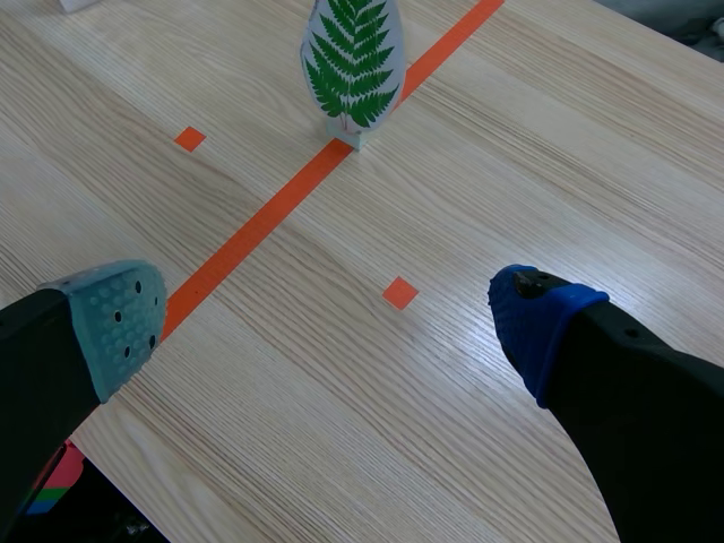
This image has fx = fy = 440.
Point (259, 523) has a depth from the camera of 26 cm.
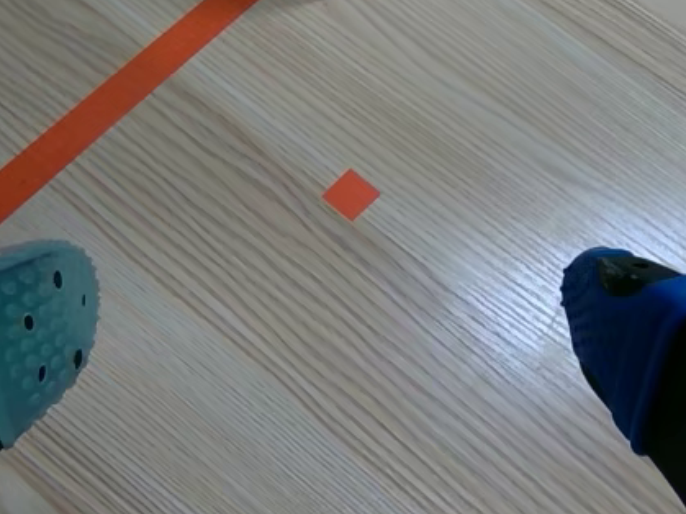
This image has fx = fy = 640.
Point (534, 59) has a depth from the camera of 33 cm.
